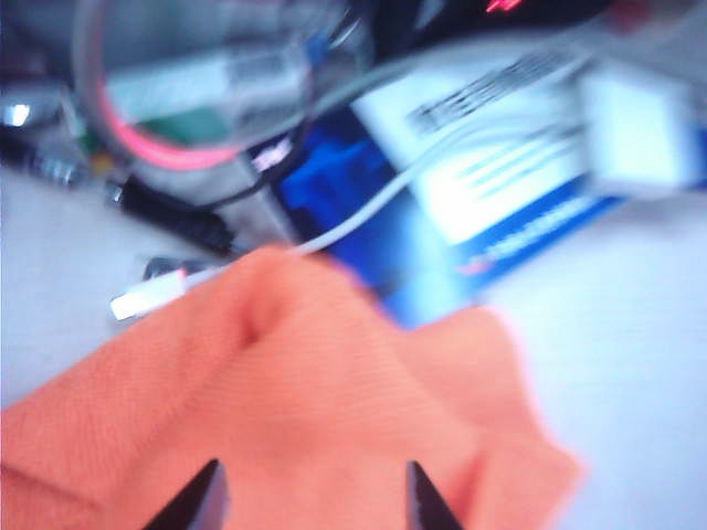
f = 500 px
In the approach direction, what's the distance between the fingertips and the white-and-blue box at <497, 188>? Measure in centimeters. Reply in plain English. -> Approx. 12.4 centimeters.
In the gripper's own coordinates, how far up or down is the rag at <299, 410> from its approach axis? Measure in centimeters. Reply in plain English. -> The gripper should go 2.2 centimeters down.
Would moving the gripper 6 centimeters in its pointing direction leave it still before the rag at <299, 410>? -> no
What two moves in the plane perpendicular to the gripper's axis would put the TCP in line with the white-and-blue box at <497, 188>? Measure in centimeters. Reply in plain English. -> Translate 6.1 centimeters right and 1.0 centimeters up.
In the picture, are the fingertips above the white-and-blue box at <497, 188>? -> No.
